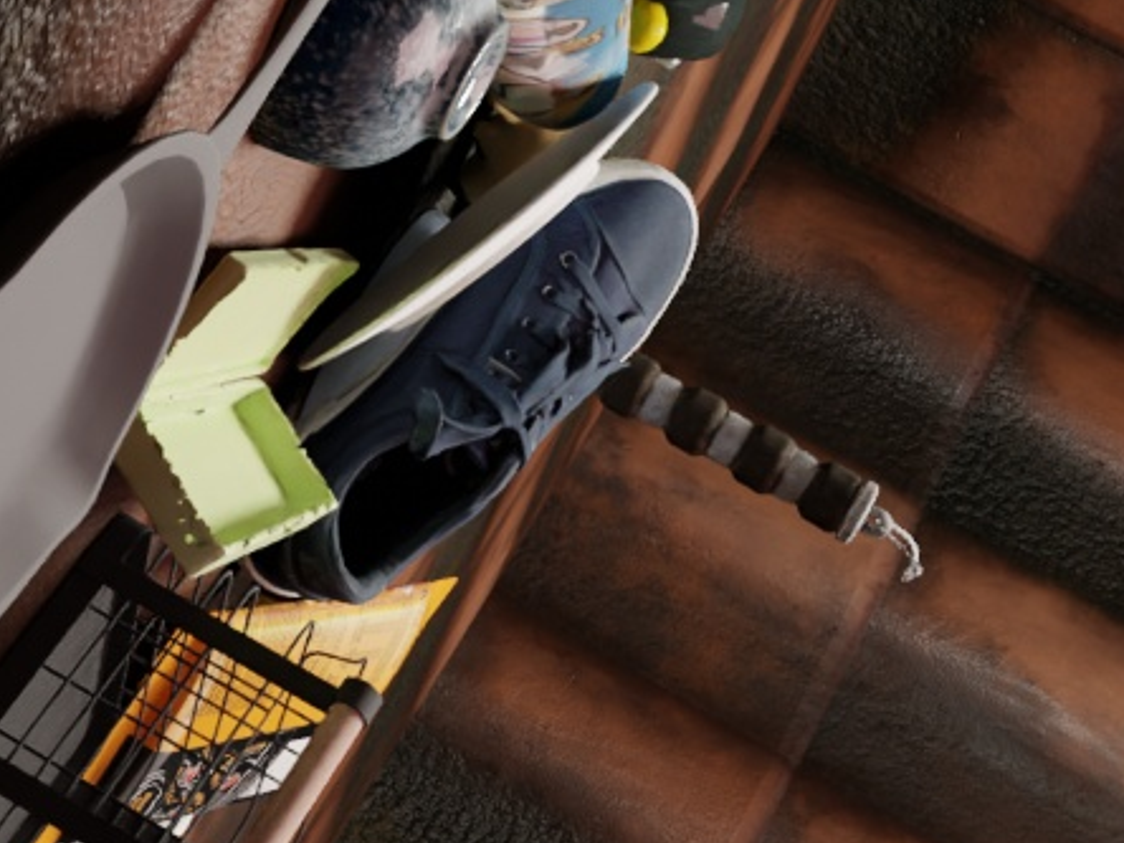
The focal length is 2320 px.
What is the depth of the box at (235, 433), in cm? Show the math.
Opposite edges: (243, 249), (212, 572)
Real size ≈ 12.7 cm
Apparent size = sqrt((243 - 212)^2 + (572 - 249)^2) = 324 px
Depth = focal length * real size / apparent size = 2320 * 12.7 / 324 = 90.9 cm
